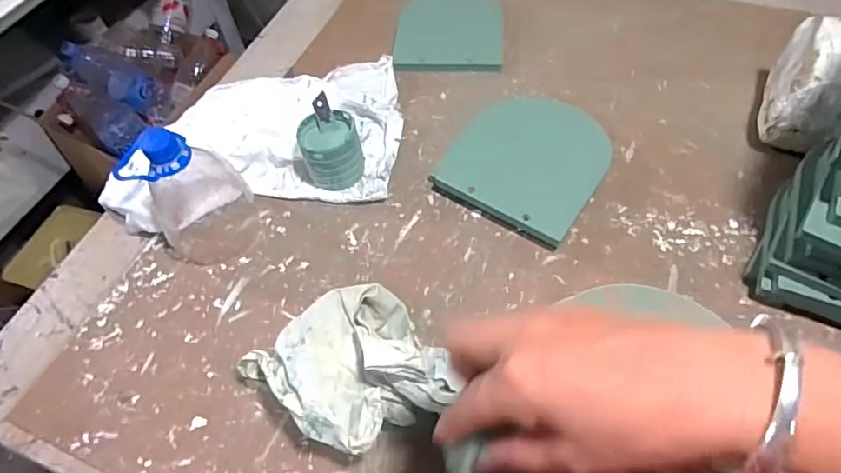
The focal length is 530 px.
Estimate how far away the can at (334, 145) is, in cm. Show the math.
Endpoints: (333, 110), (333, 191)
True size ~ 8.9 cm
Size in pixels = 191 - 110 = 81 px
Depth = focal length * true size / size in pixels = 530 * 8.9 / 81 = 58.2 cm
